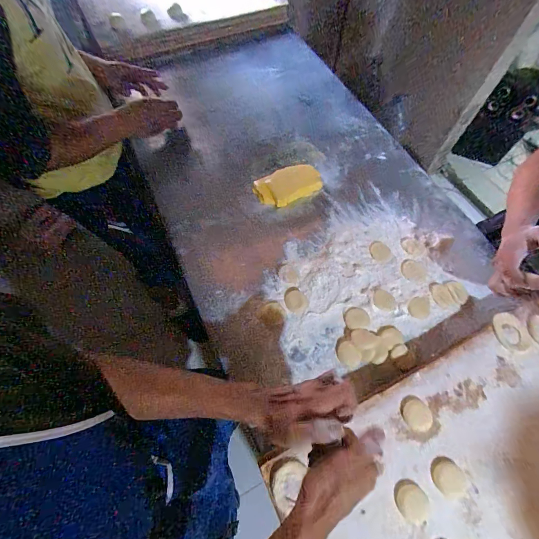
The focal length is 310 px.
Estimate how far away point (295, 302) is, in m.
0.594
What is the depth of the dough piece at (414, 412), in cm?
47.4
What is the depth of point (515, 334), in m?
0.533
